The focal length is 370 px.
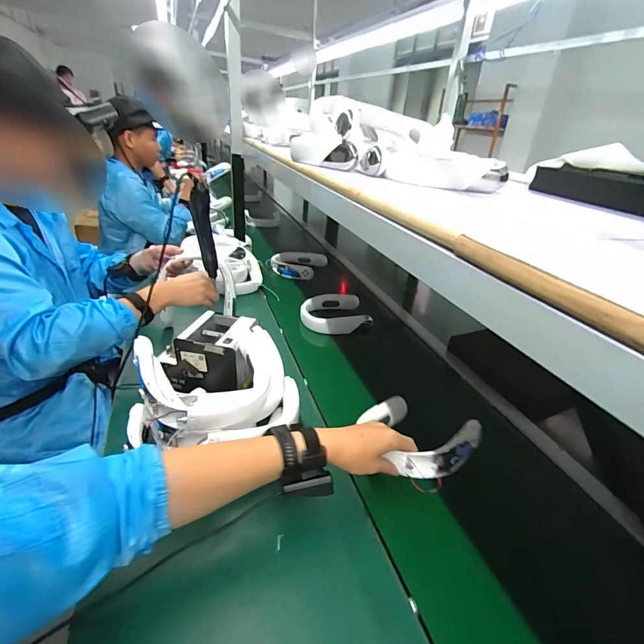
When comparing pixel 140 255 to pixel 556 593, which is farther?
pixel 140 255

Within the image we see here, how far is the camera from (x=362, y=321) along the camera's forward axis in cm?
110.7

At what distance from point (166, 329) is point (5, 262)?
39.4 cm

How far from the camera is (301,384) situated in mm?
863

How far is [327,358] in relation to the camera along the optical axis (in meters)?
1.139

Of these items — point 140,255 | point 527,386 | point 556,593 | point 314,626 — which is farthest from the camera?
point 140,255

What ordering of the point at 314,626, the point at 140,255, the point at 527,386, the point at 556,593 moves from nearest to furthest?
1. the point at 314,626
2. the point at 556,593
3. the point at 527,386
4. the point at 140,255

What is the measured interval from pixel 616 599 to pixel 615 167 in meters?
0.825

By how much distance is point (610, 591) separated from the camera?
1.993 ft

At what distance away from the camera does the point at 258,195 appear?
2.720 meters

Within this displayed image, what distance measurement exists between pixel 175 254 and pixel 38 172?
317 mm

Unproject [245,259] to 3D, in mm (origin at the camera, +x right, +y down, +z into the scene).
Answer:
(-269, -220, 1346)

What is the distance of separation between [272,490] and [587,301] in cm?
44.2

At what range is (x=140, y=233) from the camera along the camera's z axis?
1.603 metres

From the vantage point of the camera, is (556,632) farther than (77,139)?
No

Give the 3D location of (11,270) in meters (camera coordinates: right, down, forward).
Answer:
(-0.557, -0.090, 0.706)

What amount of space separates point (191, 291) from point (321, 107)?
21.33 inches

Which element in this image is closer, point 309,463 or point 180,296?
point 309,463

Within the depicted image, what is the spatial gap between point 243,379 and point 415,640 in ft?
1.760

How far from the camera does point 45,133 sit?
0.738 metres

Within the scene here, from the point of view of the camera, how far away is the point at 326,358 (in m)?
1.140

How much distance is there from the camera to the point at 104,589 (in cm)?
45.2

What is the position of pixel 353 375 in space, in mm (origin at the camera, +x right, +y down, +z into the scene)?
(99, 165, 1106)
